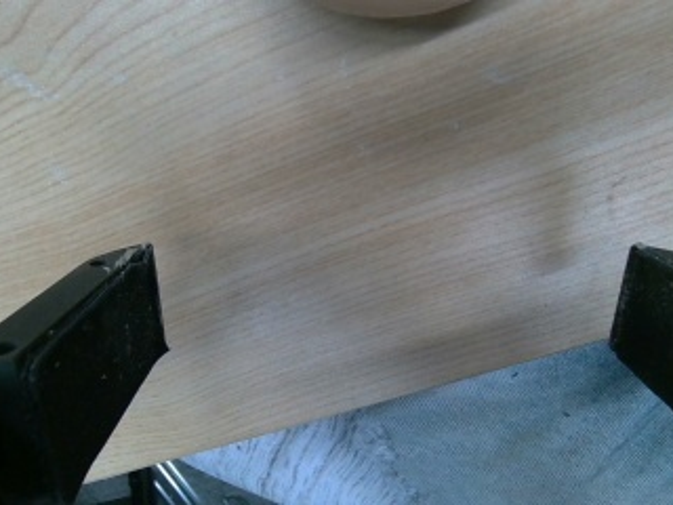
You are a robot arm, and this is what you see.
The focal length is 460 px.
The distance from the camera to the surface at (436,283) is 111 mm.
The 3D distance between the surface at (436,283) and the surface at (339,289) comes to 24 mm.
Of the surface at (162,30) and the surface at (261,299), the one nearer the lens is the surface at (162,30).
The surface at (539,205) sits 101 mm from the camera.
